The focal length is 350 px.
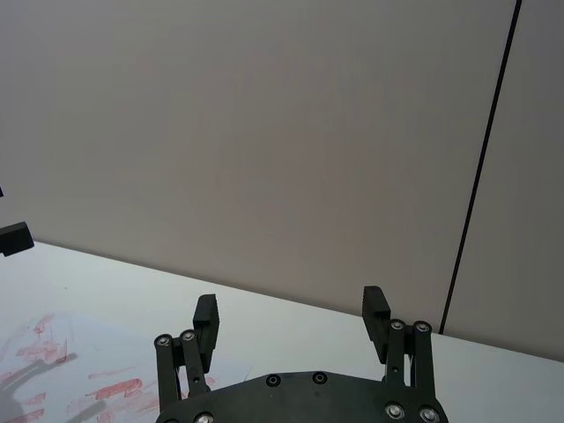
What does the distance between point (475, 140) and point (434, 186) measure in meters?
0.066

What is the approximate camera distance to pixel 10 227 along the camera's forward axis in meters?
0.249

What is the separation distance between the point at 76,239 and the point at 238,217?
32.0cm

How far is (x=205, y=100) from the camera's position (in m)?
0.459

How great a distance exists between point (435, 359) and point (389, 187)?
8.23 inches

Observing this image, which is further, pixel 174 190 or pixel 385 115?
pixel 174 190

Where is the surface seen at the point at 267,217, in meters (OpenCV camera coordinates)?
(-0.023, 0.008, 0.481)

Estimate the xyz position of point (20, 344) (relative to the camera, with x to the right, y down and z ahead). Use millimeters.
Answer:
(-307, 155, 401)

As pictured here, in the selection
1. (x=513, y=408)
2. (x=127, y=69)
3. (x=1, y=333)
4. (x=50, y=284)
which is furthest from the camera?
(x=50, y=284)

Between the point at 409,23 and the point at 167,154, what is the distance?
35.0cm

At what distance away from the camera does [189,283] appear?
0.527m

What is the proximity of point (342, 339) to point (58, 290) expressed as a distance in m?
0.409

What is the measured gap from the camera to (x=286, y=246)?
485mm

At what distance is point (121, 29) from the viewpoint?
46.5 cm

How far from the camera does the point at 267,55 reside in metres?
0.421

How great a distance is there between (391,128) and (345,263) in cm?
18.5

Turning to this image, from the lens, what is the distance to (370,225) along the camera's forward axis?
1.456 feet

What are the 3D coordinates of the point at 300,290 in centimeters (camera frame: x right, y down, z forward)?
(2.4, 11.4, 50.0)

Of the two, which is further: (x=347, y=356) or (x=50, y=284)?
(x=50, y=284)

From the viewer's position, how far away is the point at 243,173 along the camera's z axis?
473 millimetres

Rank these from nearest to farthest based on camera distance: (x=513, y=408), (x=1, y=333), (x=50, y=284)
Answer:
(x=513, y=408), (x=1, y=333), (x=50, y=284)

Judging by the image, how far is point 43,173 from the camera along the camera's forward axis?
1.899 ft
